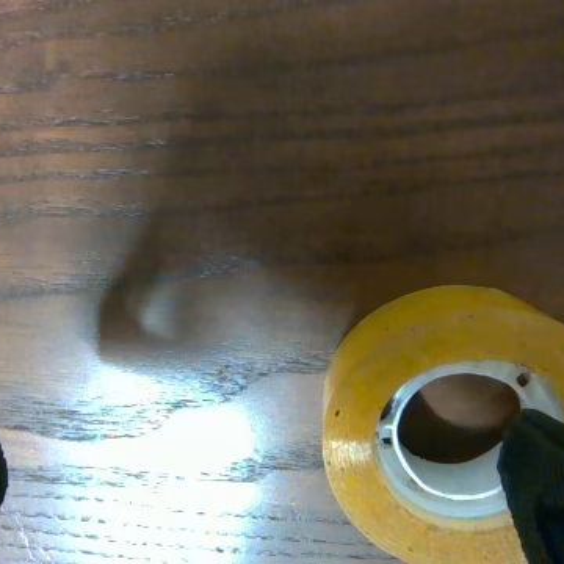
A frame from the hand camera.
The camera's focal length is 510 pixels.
Is the yellow tape roll left or right of the gripper, and by how much? Use cm. Just the number. Positive means right.
=> 4
